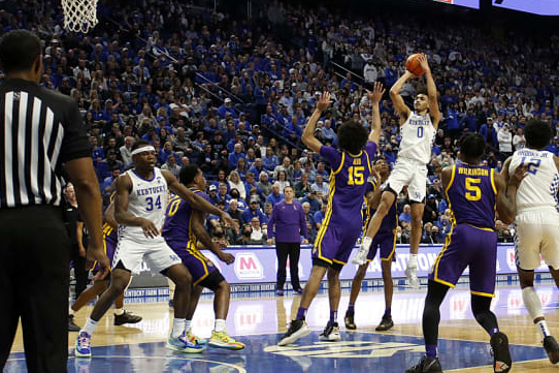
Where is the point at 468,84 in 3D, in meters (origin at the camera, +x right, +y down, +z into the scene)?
(7.11, -3.83, 29.18)

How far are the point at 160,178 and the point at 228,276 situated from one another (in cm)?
867

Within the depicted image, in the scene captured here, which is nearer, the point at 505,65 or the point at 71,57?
the point at 71,57

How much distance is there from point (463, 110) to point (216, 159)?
11.6 metres

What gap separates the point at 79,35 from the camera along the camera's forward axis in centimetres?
2101

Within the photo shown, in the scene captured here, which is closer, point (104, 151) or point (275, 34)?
point (104, 151)

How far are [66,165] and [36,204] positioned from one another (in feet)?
0.78

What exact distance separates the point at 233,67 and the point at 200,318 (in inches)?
515

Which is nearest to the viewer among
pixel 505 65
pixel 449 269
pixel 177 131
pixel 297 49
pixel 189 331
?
pixel 449 269

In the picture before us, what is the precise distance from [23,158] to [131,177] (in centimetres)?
407

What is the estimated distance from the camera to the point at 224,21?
25.8 meters

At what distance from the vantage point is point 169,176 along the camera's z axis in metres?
7.44

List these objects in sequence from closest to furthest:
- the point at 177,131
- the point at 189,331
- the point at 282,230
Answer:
the point at 189,331 → the point at 282,230 → the point at 177,131

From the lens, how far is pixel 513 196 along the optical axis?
22.4ft

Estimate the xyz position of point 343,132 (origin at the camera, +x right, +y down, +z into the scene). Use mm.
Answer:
(677, -563, 8199)

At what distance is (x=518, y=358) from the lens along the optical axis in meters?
7.27

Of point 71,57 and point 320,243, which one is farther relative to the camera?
point 71,57

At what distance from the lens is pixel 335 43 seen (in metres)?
27.4

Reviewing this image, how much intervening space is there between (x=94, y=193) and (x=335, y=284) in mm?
5308

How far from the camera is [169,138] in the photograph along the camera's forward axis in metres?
17.8

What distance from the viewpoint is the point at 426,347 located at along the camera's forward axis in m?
6.24

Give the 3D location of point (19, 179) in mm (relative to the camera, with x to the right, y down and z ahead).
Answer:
(-1113, -31, 3366)

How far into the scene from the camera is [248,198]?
17462mm
